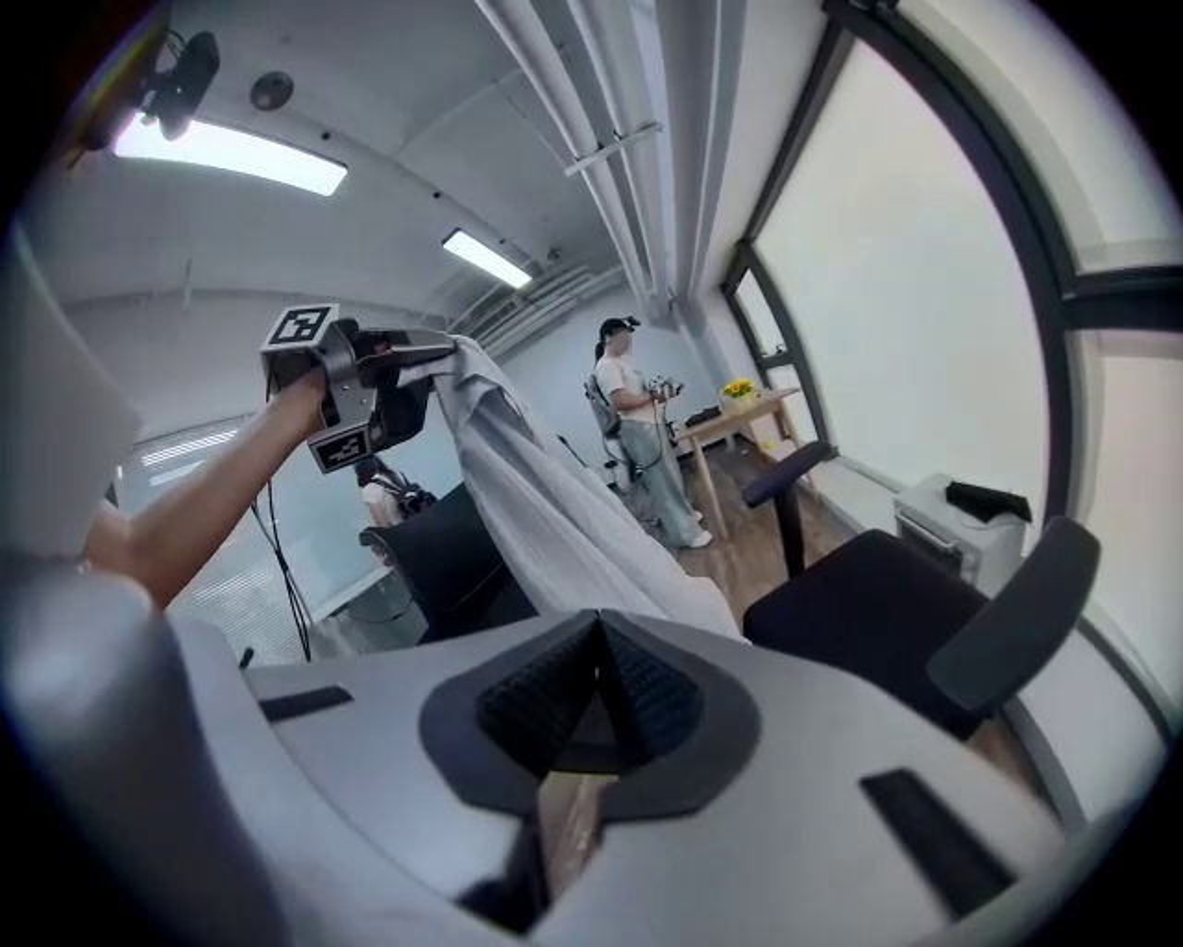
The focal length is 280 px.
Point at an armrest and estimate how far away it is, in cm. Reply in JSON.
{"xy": [786, 472], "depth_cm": 55.9}
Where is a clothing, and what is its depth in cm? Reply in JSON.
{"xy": [642, 442], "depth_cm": 173.3}
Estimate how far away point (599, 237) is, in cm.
292.6
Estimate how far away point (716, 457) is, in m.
3.337
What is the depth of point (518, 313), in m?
3.396
